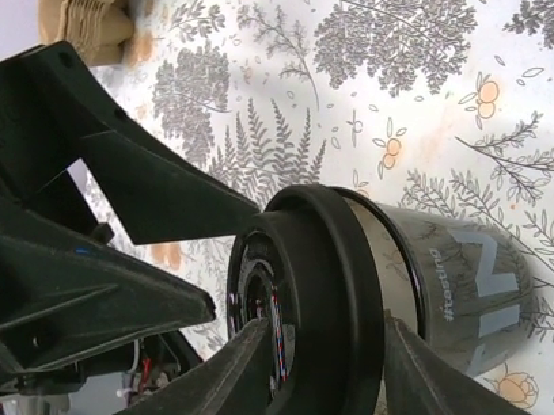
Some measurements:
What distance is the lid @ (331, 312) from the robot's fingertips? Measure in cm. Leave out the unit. 0.6
